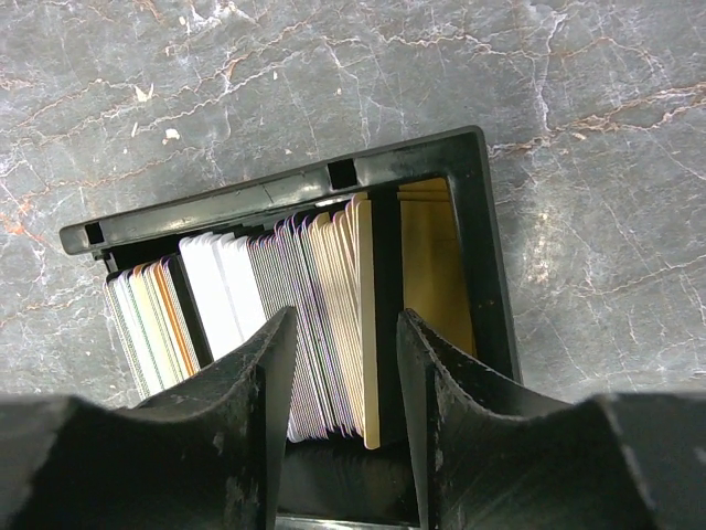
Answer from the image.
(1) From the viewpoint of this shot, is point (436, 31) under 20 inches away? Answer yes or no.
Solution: yes
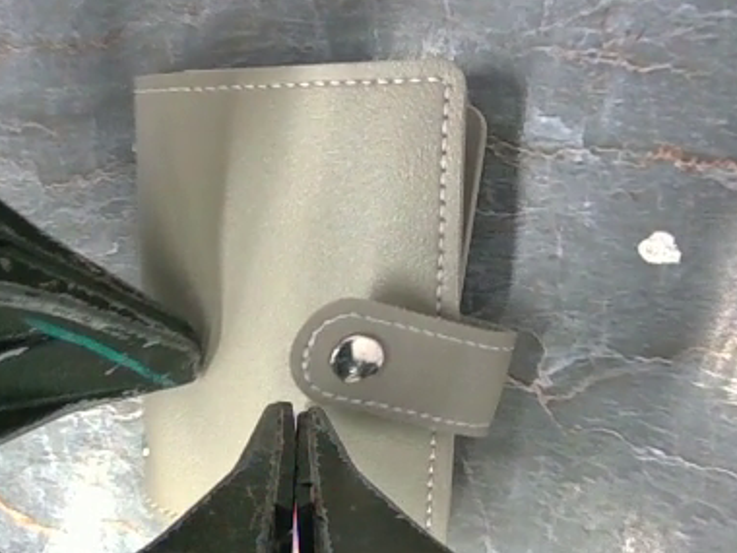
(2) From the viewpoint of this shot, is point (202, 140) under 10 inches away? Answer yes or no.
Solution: yes
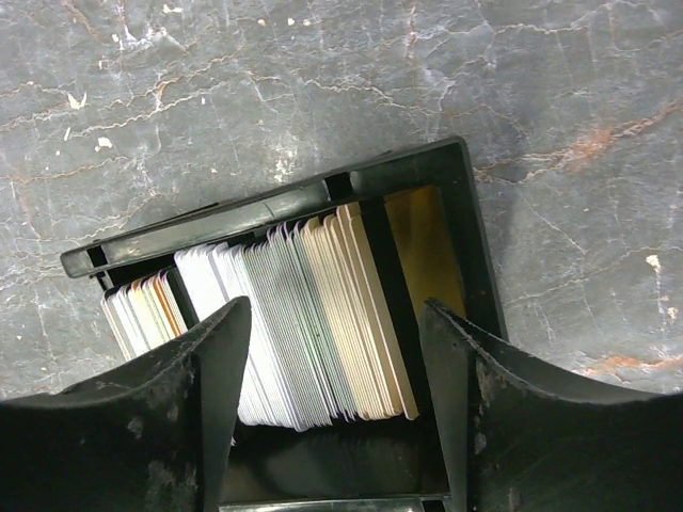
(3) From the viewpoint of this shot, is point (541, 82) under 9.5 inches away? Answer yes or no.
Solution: yes
